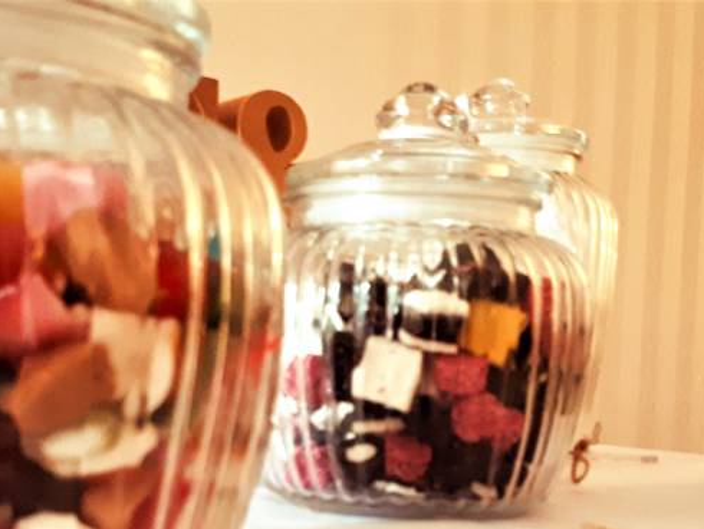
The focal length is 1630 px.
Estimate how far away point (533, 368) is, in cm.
69.5
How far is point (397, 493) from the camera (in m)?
0.70
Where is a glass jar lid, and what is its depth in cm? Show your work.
Position in the image: (420, 160)
Endpoints: (296, 166), (546, 177)
Span in pixels = sqrt((546 - 296)^2 + (177 - 166)^2) = 250 px
True span: about 10.9 cm
Depth = focal length * true span / span in pixels = 1630 * 10.9 / 250 = 71.1 cm
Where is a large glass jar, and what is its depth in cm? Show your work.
Position in the image: (425, 327)
Endpoints: (423, 84), (428, 515)
Span in pixels = sqrt((428 - 423)^2 + (515 - 84)^2) = 431 px
True span: about 18.4 cm
Depth = focal length * true span / span in pixels = 1630 * 18.4 / 431 = 69.6 cm
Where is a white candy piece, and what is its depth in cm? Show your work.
Position in the image: (92, 447)
Endpoints: (26, 456), (157, 437)
Span in pixels = sqrt((157 - 26)^2 + (456 - 437)^2) = 132 px
True span: about 3.7 cm
Depth = focal length * true span / span in pixels = 1630 * 3.7 / 132 = 45.7 cm
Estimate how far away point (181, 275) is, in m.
0.47
